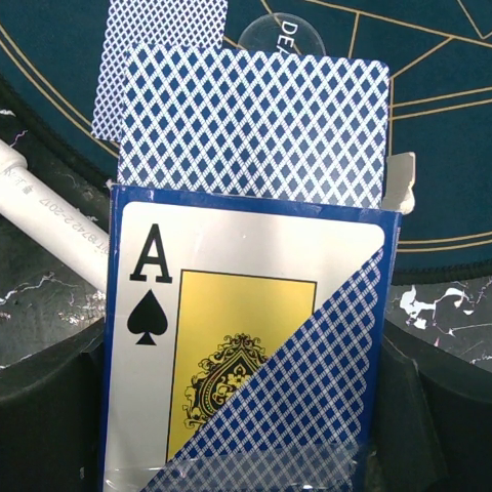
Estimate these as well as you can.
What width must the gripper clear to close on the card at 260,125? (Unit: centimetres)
3 centimetres
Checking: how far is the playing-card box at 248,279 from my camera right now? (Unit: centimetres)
Depth: 10 centimetres.
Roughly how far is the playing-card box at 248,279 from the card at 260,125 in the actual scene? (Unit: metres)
Approximately 0.04 metres.
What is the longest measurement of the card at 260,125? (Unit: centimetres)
Approximately 6 centimetres.
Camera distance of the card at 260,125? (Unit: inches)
I'd say 4 inches.
